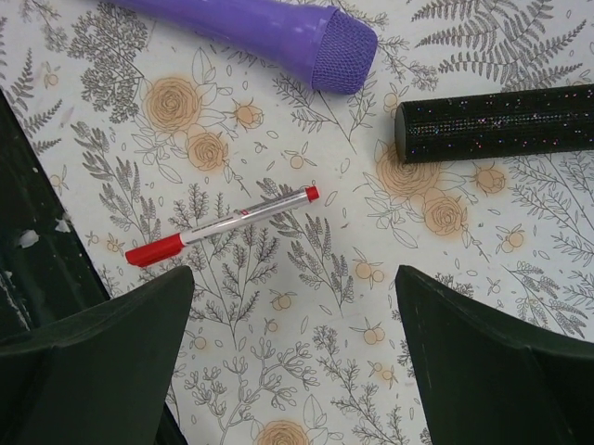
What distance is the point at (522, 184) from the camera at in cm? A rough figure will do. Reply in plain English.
Its depth is about 25 cm.
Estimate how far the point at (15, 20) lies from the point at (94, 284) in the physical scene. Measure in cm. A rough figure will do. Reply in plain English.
I get 20 cm.
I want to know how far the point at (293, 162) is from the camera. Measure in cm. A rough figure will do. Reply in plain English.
I'd estimate 26 cm.
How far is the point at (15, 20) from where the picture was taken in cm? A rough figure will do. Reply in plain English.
26 cm.
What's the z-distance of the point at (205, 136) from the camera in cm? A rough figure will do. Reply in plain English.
I'd say 26 cm.
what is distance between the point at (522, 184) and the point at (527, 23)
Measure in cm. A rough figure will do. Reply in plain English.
Looks like 11 cm.
